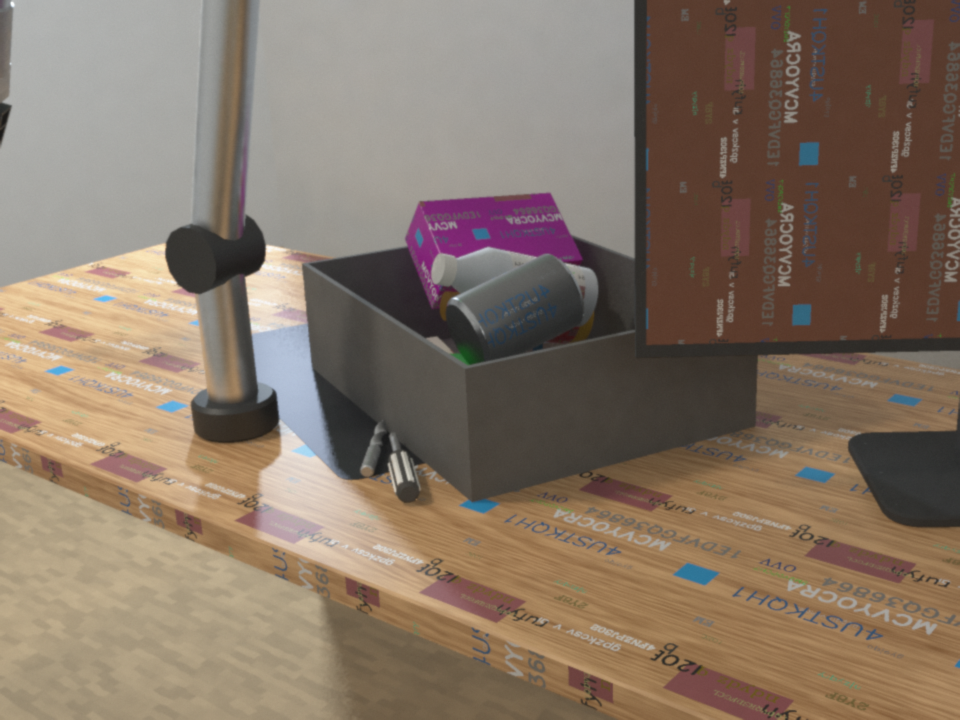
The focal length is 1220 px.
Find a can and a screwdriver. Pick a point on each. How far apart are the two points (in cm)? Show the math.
Can: pixel (515, 311), depth ≈ 109.1 cm
Screwdriver: pixel (403, 472), depth ≈ 104.4 cm
Gap across the image ≈ 17.0 cm
Depth gap = 109.1 - 104.4 = 4.7 cm
Straight-line distance = √(gap across the image² + depth gap²) = √(17.0² + 4.7²) = 17.6 cm
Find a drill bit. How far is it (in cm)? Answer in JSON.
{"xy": [373, 450], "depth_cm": 111.2}
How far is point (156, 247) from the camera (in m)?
1.934
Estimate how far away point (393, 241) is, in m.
1.997
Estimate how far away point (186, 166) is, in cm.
459.1
